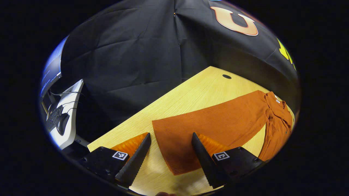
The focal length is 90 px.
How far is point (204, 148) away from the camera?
0.090m

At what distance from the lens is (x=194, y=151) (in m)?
0.115

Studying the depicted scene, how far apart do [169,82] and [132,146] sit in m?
0.537

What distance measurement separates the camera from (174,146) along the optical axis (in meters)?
0.123

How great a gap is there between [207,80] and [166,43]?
0.374m

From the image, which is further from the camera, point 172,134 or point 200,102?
point 200,102

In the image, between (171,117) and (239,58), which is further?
(239,58)

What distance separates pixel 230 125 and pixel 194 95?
12.7 centimetres

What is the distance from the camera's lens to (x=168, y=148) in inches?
4.73

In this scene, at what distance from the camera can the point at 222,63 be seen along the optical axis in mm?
450

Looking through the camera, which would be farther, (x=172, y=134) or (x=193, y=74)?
(x=193, y=74)

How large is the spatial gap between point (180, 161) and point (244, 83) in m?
0.470

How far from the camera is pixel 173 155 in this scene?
10.9 centimetres

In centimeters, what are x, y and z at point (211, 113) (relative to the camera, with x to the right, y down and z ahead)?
(8.3, 3.6, 18.1)

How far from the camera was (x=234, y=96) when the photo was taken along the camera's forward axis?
0.772 ft

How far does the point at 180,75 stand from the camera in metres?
0.594

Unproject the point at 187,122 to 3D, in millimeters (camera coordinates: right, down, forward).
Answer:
(27, 51, 164)
